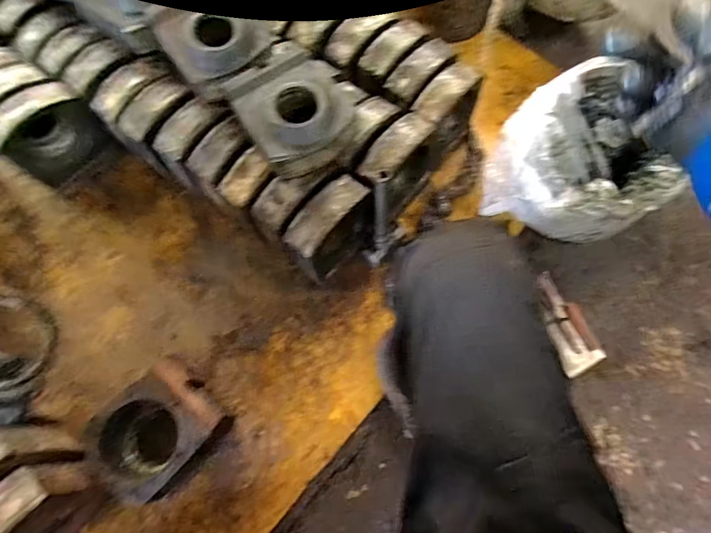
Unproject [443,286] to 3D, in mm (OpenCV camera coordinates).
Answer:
(69, 16, 328)

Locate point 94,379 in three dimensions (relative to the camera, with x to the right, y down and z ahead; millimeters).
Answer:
(-488, 212, 821)

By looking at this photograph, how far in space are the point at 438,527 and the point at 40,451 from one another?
616 mm

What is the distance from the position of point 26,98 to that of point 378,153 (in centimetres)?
65.8

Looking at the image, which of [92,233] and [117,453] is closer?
[117,453]

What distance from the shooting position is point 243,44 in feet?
2.434

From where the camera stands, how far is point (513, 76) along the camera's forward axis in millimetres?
1041

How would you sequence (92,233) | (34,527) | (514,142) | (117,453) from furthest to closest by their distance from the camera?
1. (92,233)
2. (514,142)
3. (117,453)
4. (34,527)

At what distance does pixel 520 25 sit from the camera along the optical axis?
1106 mm

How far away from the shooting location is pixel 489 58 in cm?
109.1

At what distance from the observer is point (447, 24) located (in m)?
1.078

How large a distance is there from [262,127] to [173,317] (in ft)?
1.338

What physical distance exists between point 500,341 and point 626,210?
20.88 inches

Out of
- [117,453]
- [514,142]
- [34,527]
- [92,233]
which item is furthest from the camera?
[92,233]

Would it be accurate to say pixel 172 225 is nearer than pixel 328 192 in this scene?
No

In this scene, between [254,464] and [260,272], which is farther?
[260,272]

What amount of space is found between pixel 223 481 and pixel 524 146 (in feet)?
2.665

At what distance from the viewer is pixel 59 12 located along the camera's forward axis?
90.5 cm

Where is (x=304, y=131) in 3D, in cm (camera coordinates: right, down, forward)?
(-7.8, -21.2, 66.9)

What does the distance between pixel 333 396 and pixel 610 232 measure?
62.2 centimetres

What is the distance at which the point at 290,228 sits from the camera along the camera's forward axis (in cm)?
71.2

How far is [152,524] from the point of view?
2.360ft

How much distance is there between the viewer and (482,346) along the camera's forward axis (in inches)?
12.86
